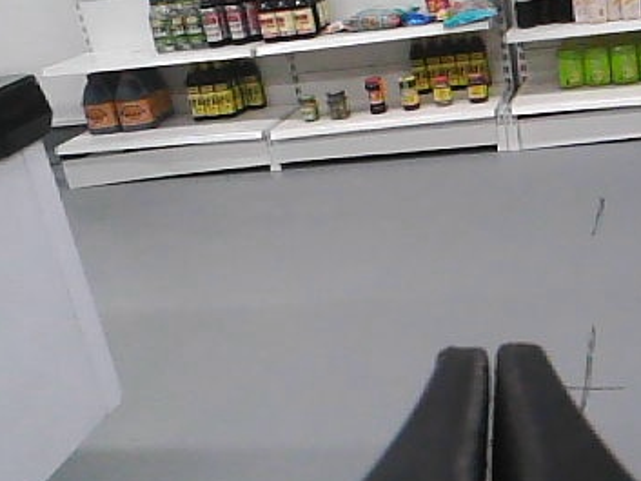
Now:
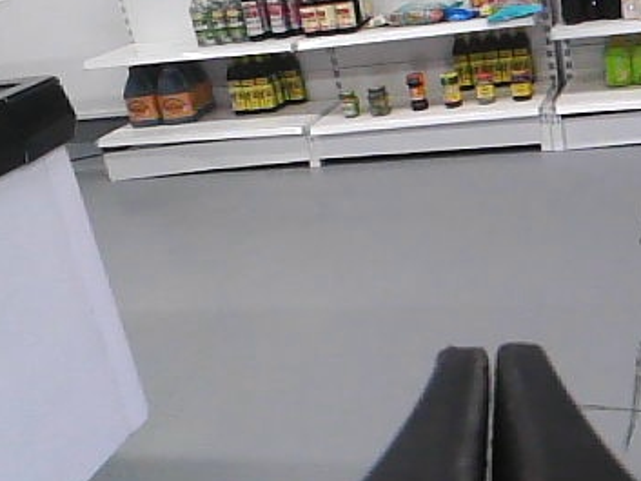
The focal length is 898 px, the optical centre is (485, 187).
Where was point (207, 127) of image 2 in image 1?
[167, 133]
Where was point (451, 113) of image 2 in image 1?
[409, 116]
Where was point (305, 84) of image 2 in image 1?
[265, 89]
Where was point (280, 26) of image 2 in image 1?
[239, 32]
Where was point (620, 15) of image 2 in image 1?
[571, 19]
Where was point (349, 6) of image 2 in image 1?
[308, 12]
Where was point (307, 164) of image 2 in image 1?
[268, 168]
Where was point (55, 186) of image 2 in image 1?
[34, 179]
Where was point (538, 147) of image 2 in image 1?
[494, 148]
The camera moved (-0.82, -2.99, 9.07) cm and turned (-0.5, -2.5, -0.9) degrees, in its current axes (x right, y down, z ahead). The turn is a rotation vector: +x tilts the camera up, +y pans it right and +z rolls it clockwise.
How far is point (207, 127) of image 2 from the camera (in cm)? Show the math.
In image 1: (167, 133)
Lens distortion: small
Corrected for the turn = (167, 133) rotated by (0.5, 2.5, 0.9) degrees = (211, 121)
Parallax in y = 121 - 127 = -6 px, too small to triangulate
Depth ≈ 352.7 cm
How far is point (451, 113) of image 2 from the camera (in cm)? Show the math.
In image 1: (409, 116)
Lens distortion: small
Corrected for the turn = (409, 116) rotated by (0.5, 2.5, 0.9) degrees = (449, 107)
Parallax in y = 107 - 113 = -6 px, too small to triangulate
Depth ≈ 327.5 cm
